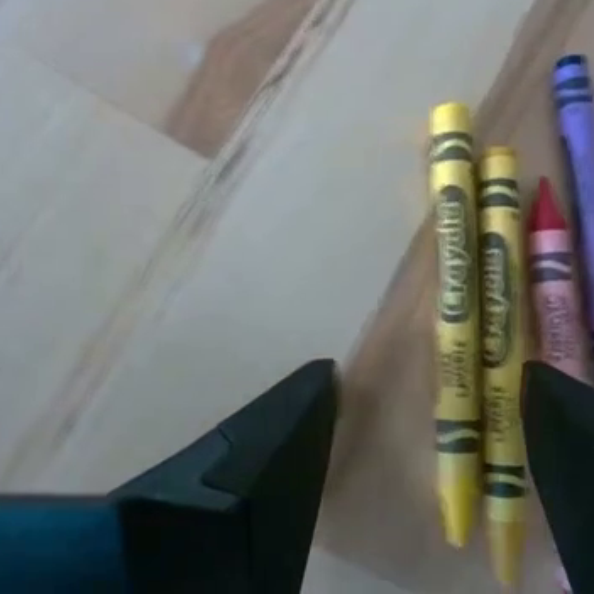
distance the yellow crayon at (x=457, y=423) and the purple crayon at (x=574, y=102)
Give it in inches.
3.2
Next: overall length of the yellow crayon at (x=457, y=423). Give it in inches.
3.5
